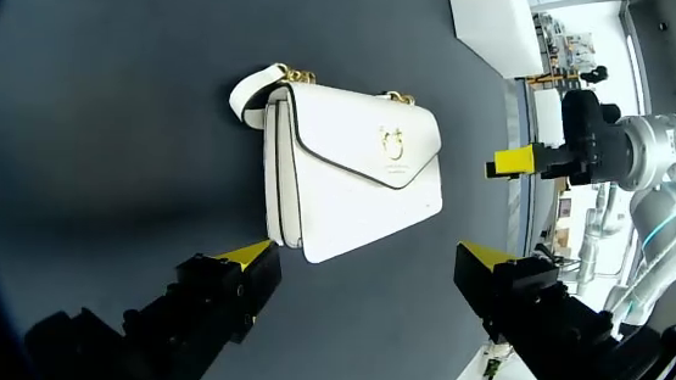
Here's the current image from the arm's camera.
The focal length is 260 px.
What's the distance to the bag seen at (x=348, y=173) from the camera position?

~21.1 cm.

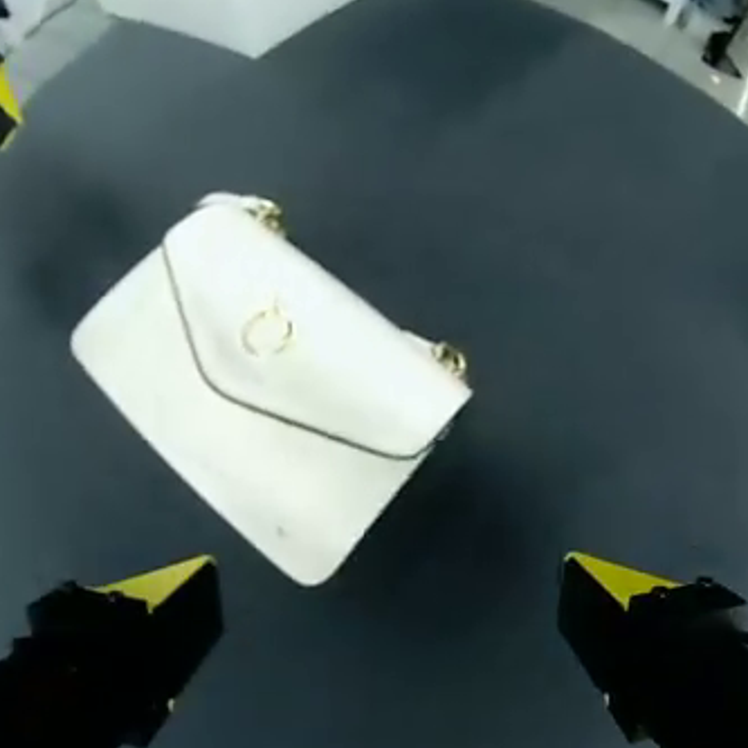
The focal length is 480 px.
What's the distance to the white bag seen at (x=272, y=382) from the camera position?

~22.9 cm.

